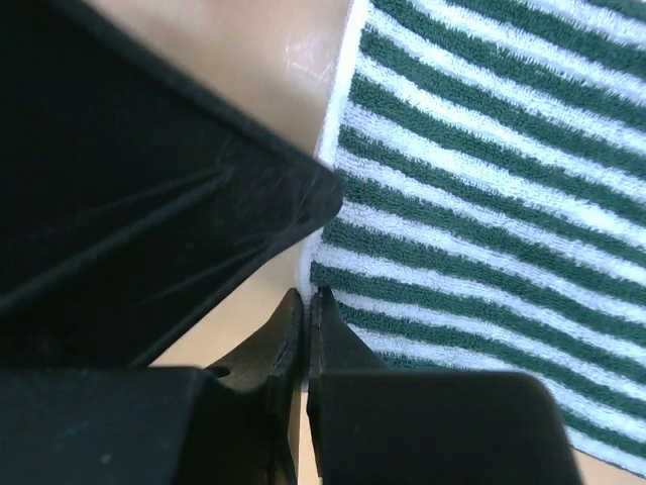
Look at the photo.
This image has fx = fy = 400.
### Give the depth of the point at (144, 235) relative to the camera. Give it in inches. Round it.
Around 3 in.

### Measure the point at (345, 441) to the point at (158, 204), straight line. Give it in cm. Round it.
Around 6 cm.

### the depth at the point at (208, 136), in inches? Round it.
Around 3 in.

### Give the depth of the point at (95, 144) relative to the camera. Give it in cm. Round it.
Around 6 cm.

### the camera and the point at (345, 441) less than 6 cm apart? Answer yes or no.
Yes.

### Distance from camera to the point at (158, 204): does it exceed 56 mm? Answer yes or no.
Yes.

